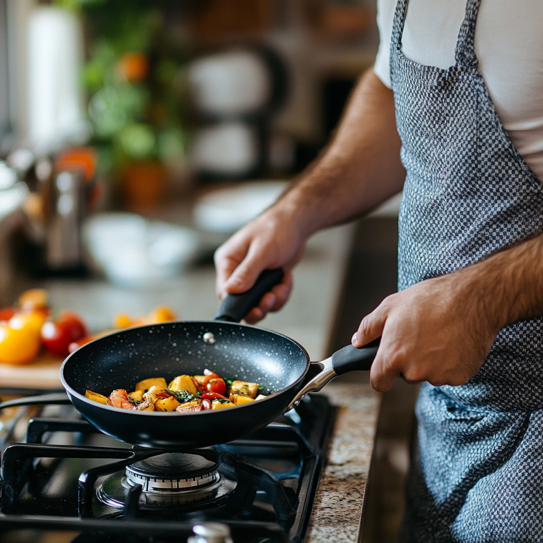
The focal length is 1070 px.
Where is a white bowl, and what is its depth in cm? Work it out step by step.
Position in the image: (138, 247)
Endpoints: (84, 241), (195, 255)
Apparent size = √((195 - 84)² + (255 - 241)²) = 112 px
Real size ≈ 17.3 cm
Distance = focal length · real size / apparent size = 1070 · 17.3 / 112 = 165.3 cm
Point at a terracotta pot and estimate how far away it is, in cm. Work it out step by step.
Position in the image: (143, 184)
Endpoints: (129, 208), (158, 161)
Apparent size = √((158 - 129)² + (208 - 161)²) = 55 px
Real size ≈ 11.5 cm
Distance = focal length · real size / apparent size = 1070 · 11.5 / 55 = 223.7 cm
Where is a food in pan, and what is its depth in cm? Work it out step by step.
Position in the image: (182, 393)
Endpoints: (86, 397), (262, 387)
Apparent size = √((262 - 86)² + (397 - 387)²) = 176 px
Real size ≈ 15.5 cm
Distance = focal length · real size / apparent size = 1070 · 15.5 / 176 = 94.2 cm
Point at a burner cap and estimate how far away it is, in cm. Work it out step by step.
Position in the image: (172, 473)
Endpoints: (127, 474), (217, 471)
Apparent size = √((217 - 127)² + (474 - 471)²) = 90 px
Real size ≈ 7.7 cm
Distance = focal length · real size / apparent size = 1070 · 7.7 / 90 = 91.5 cm
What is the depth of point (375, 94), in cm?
113.9
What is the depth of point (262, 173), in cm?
253.7
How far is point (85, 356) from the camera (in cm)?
96.7
